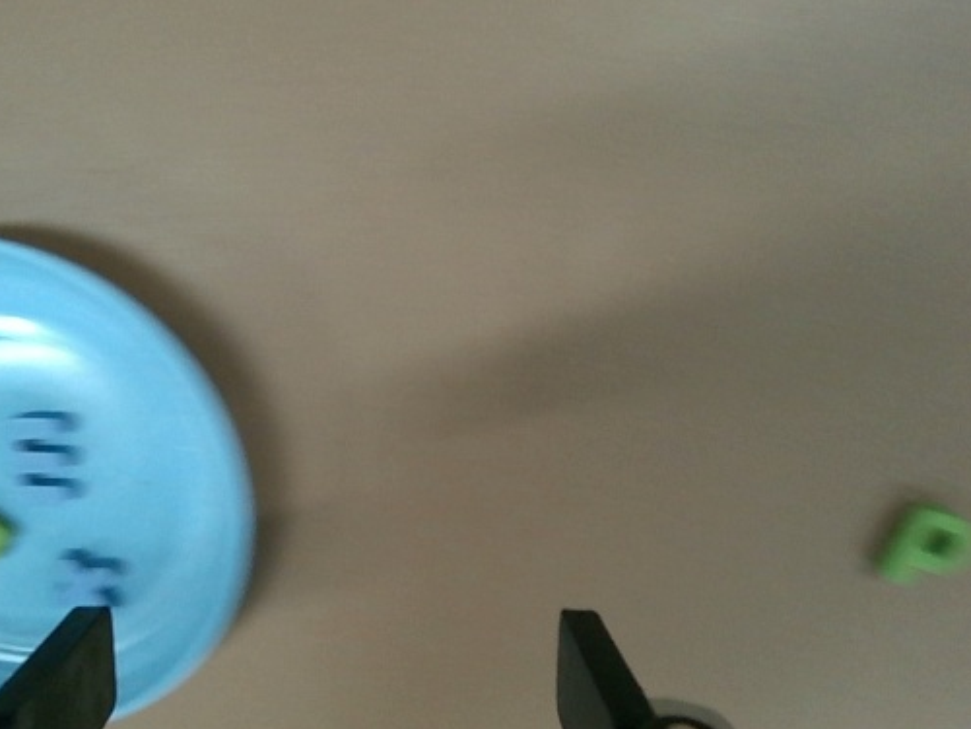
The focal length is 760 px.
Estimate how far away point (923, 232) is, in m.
0.262
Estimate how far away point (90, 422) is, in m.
0.288
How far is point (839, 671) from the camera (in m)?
0.305
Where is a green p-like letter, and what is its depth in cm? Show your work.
Pixel: (935, 541)
Edges: (918, 576), (950, 512)
Span in pixels = sqrt((950 - 918)**2 + (576 - 512)**2) = 72 px
True span ~ 2.8 cm
Distance = focal length * true span / span in pixels = 760 * 2.8 / 72 = 29.6 cm
